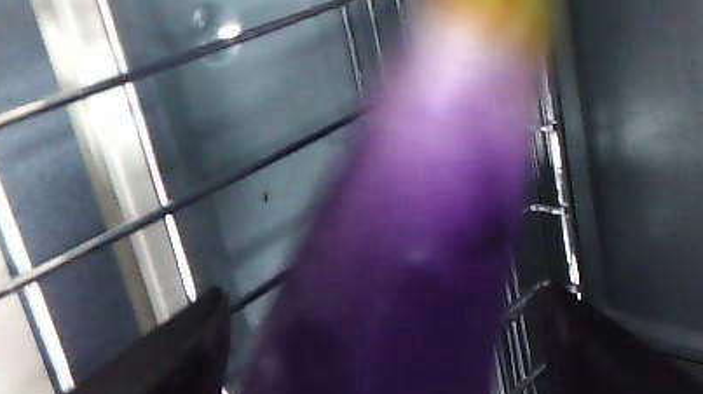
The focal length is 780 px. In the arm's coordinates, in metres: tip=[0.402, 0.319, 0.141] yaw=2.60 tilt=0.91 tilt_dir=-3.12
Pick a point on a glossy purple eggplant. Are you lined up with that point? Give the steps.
Glossy purple eggplant: pixel (396, 318)
Going straight down, the gripper lands at: (390, 311)
Offset right in the picture ~ 0.000 m
Offset up in the picture ~ 0.000 m
Picture right, in the arm's axes = (cos(yaw), sin(yaw)) = (cos(2.60), sin(2.60)) = (-0.857, 0.516)
Picture up, in the arm's axes = (-sin(yaw), cos(yaw)) = (-0.516, -0.857)
Move = offset right * picture right + offset up * picture up = 0.000 * (-0.857, 0.516) + 0.000 * (-0.516, -0.857) = (0.000, 0.000) m
New position = tip + move = (0.402, 0.319) + (0.000, 0.000) = (0.402, 0.319) m
Length of the move = sqrt(0.000**2 + 0.000**2) = 0.000 m
Lined up (within 0.02 m)? 0.000 < 0.02, so yes
